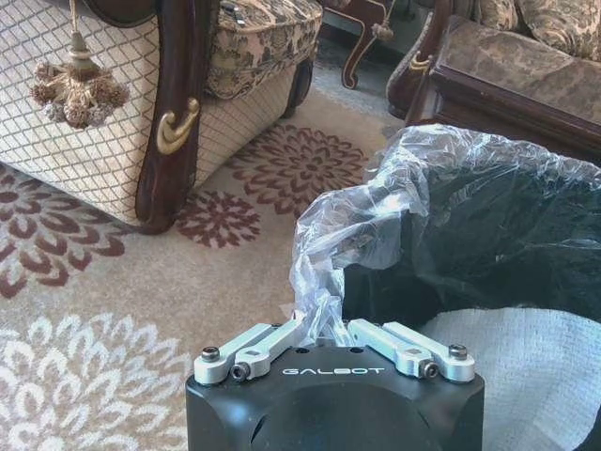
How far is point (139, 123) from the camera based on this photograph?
2.082 feet

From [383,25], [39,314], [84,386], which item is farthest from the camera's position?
[383,25]

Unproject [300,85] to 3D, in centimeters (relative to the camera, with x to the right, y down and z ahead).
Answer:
(-0.3, -53.3, 134.6)

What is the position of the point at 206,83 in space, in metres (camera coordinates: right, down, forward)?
(-0.195, -0.304, 0.750)

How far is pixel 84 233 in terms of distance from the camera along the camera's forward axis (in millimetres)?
786

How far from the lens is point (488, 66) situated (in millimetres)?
671

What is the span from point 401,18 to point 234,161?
1.540 metres

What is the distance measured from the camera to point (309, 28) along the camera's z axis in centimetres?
97.0

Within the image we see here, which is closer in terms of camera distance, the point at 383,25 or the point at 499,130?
the point at 499,130

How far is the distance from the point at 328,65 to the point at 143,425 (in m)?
1.963

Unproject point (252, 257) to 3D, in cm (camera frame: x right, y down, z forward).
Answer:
(-11.5, 6.1, 86.0)

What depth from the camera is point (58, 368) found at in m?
0.584

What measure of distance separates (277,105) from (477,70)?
2.402ft

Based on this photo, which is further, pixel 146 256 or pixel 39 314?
pixel 146 256

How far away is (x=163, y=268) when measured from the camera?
776mm

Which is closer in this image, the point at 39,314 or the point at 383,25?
the point at 39,314

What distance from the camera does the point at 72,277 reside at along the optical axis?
2.313 ft

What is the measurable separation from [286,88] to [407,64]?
706mm

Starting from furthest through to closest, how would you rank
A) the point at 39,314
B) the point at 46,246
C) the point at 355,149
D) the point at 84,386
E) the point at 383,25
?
the point at 383,25
the point at 355,149
the point at 46,246
the point at 39,314
the point at 84,386

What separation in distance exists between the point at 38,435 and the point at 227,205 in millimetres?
602

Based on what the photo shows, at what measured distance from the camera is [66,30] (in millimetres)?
555

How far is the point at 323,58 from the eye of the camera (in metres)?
2.109

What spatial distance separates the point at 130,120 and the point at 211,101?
0.215m
